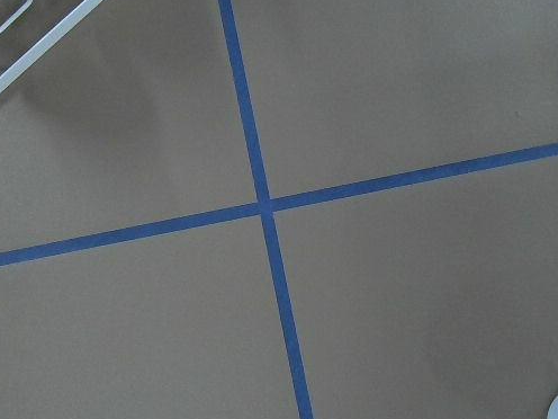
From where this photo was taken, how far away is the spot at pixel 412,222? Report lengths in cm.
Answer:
39.9 centimetres
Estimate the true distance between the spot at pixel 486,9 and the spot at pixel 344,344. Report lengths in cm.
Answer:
28.3 centimetres
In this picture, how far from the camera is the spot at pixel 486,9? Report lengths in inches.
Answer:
16.4 inches
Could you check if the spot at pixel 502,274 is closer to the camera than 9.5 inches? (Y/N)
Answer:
N
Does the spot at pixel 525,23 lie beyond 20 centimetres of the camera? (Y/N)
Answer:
Y
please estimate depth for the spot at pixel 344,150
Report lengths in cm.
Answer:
40.6 centimetres
